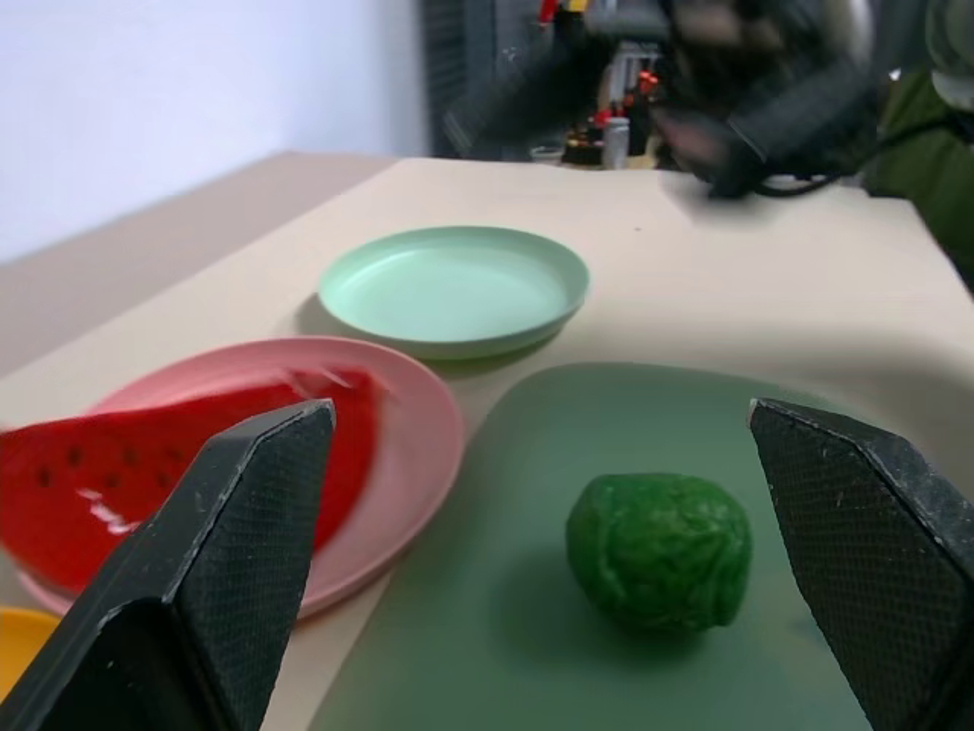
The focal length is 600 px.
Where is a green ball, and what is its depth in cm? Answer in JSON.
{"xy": [661, 544], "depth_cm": 18.5}
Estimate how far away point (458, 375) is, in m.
0.351
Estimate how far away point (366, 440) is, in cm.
29.2
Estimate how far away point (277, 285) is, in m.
0.483
